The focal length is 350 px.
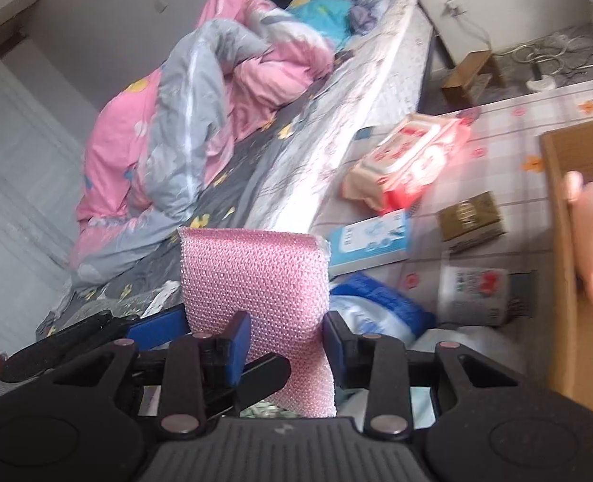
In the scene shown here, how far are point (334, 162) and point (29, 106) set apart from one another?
3.029 m

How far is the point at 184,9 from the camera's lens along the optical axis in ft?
6.602

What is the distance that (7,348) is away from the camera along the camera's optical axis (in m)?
1.996

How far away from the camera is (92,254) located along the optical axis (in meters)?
1.116

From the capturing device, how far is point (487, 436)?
50 millimetres

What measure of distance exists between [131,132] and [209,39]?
46.3cm

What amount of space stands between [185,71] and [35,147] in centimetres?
239.1

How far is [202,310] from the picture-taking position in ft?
0.482

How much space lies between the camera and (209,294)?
14.5cm

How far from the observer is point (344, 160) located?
682 millimetres

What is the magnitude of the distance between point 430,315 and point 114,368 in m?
0.326

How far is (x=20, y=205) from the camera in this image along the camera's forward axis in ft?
7.237

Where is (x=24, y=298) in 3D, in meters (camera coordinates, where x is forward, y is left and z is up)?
(2.181, 2.116, -0.456)

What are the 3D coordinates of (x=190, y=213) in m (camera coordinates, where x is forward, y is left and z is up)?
(1.030, 0.314, 0.082)

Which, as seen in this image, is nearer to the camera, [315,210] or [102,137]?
[315,210]

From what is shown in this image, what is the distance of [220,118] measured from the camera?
990 mm

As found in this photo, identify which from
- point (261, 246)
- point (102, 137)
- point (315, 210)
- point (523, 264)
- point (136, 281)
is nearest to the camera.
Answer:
point (261, 246)

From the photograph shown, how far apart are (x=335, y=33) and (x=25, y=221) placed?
2599 millimetres

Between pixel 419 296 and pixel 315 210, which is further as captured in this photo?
pixel 315 210

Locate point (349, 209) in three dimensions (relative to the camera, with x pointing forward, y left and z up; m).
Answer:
(0.576, -0.086, 0.052)

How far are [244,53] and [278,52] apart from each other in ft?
0.356

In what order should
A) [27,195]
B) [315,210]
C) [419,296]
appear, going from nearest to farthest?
1. [419,296]
2. [315,210]
3. [27,195]
